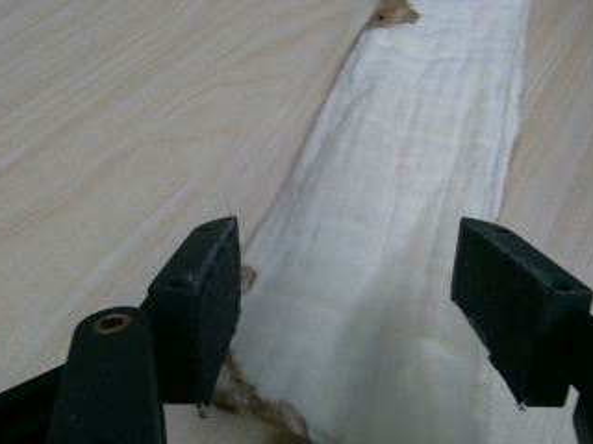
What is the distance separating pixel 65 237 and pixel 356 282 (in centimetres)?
10.4

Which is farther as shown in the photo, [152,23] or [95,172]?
[152,23]

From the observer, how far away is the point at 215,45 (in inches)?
7.69

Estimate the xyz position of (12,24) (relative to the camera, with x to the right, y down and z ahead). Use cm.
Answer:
(-13.8, -9.6, 20.0)

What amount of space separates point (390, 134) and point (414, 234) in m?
0.048

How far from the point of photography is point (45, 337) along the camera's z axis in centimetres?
13.0

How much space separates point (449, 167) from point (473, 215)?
23 mm

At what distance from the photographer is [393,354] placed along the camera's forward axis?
128mm

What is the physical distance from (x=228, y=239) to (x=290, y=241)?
0.184ft

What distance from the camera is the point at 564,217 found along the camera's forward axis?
15.1cm

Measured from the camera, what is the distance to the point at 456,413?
0.119m

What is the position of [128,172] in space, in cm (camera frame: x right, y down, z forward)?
(-6.5, -1.9, 15.9)

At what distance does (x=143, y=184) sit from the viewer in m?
0.157

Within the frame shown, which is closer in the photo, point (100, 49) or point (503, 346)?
point (503, 346)

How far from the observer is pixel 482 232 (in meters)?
0.089

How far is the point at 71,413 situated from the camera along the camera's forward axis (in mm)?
48

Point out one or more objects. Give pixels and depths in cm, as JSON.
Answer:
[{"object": "cloth", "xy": [403, 185], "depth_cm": 15.7}]
